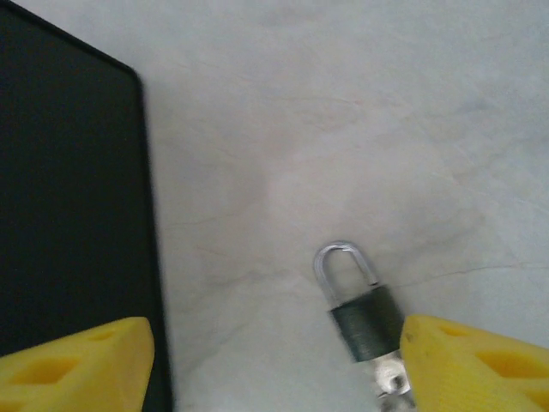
Query: Is it the padlock located at (365, 321) or the dark box located at (69, 215) that's closer to the gripper fingers?
Result: padlock
Query: For a straight-on approach to the key located at (390, 378), what lateral and vertical repositioning does the gripper need first (millimetres)? A rough figure will do.
Result: 59 to the right / 79 down
Query: Distance from the jaw tips to the key located at (390, 378) along the approach axis (millimetres)? A rough figure will do. Leave out the unit.
Result: 46
